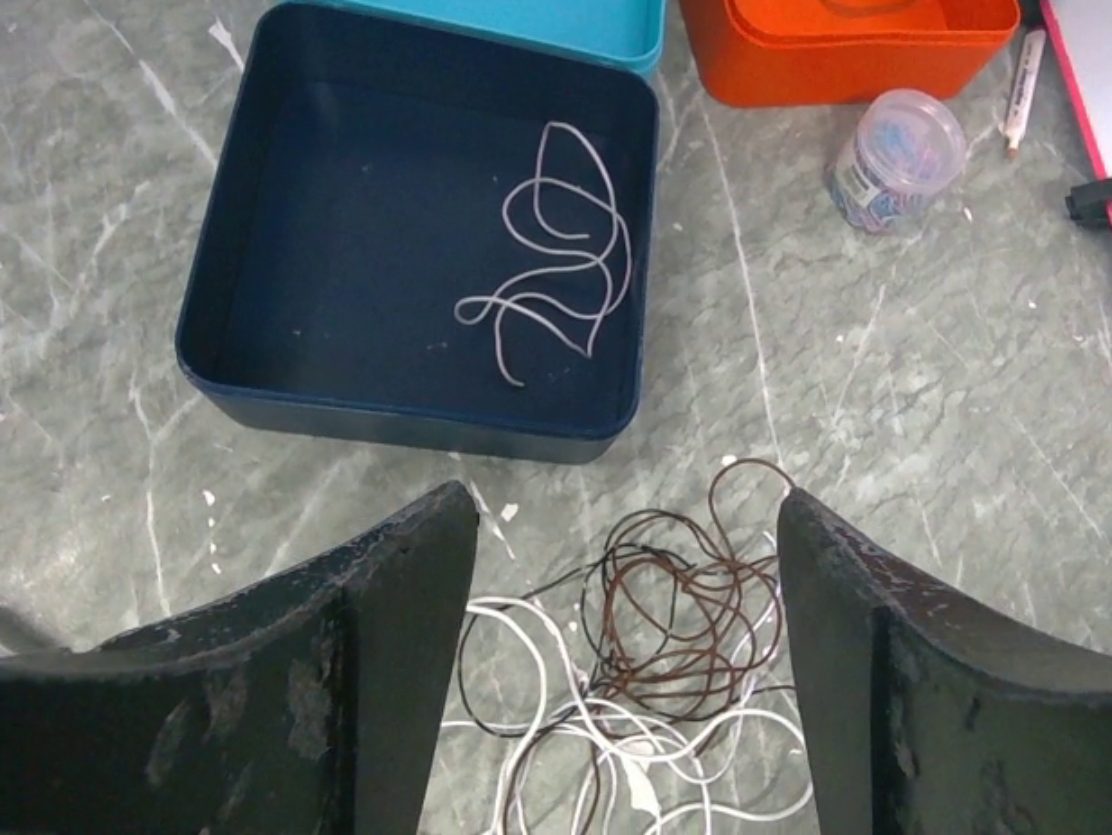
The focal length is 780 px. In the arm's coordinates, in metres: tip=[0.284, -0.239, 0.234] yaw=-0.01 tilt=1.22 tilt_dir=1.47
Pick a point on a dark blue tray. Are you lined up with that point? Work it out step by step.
Dark blue tray: pixel (390, 112)
Where the gripper would land if lowered vertically: (519, 592)
Offset right in the picture ≈ -0.083 m
Offset up in the picture ≈ 0.237 m
Picture right, in the arm's axes = (cos(yaw), sin(yaw)) = (cos(-0.01), sin(-0.01)) = (1.000, -0.010)
Picture up, in the arm's axes = (-sin(yaw), cos(yaw)) = (0.010, 1.000)
Move = offset right * picture right + offset up * picture up = -0.083 * (1.000, -0.010) + 0.237 * (0.010, 1.000) = (-0.081, 0.238) m
New position = tip + move = (0.284, -0.239) + (-0.081, 0.238) = (0.203, -0.001) m
Length of the move = sqrt((-0.081)^2 + 0.238^2) = 0.251 m
Lined up (within 0.02 m)? 0.251 >= 0.02, so no
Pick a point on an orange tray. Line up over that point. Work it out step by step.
Orange tray: pixel (824, 36)
Where the gripper would land if lowered vertically: (519, 592)
Offset right in the picture ≈ 0.136 m
Offset up in the picture ≈ 0.288 m
Picture right, in the arm's axes = (cos(yaw), sin(yaw)) = (cos(-0.01), sin(-0.01)) = (1.000, -0.010)
Picture up, in the arm's axes = (-sin(yaw), cos(yaw)) = (0.010, 1.000)
Move = offset right * picture right + offset up * picture up = 0.136 * (1.000, -0.010) + 0.288 * (0.010, 1.000) = (0.139, 0.287) m
New position = tip + move = (0.284, -0.239) + (0.139, 0.287) = (0.423, 0.048) m
Length of the move = sqrt(0.139^2 + 0.287^2) = 0.319 m
Lined up already (within 0.02 m)? 0.319 >= 0.02, so no
